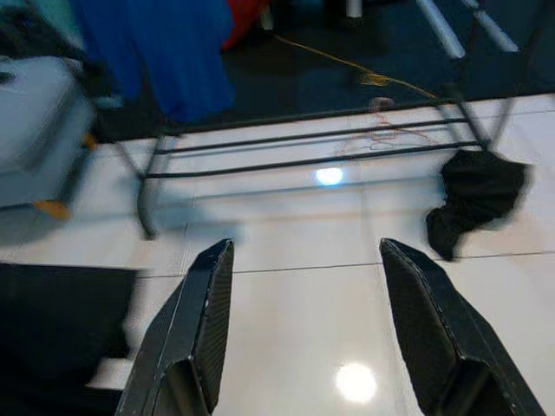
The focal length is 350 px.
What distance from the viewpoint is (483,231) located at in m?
0.881

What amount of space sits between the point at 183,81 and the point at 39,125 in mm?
548

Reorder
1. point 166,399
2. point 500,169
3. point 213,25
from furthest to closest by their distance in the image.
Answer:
point 500,169 → point 213,25 → point 166,399

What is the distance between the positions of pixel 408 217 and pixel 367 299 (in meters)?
0.266

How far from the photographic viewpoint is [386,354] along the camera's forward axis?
0.749 meters

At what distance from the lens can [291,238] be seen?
96.1 centimetres

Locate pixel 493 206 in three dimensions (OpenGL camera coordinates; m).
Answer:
(0.526, -0.012, -0.842)

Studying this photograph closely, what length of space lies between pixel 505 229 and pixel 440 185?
20.0cm

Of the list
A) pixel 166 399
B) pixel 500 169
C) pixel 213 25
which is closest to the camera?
pixel 166 399

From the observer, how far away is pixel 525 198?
3.028ft

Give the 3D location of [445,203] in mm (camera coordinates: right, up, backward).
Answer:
(453, -4, -937)

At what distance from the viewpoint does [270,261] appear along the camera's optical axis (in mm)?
929

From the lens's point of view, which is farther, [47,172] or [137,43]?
[47,172]

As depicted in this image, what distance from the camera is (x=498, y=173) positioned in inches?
32.93

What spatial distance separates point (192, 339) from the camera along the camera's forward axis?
2.81 inches

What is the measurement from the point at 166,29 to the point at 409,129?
855mm

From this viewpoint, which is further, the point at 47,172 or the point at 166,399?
the point at 47,172

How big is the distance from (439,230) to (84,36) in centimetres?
91.7

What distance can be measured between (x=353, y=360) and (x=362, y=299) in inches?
5.50

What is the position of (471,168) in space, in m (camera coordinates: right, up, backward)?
(0.486, 0.083, -0.870)

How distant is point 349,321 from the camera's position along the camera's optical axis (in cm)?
80.4

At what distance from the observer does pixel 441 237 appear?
870 mm
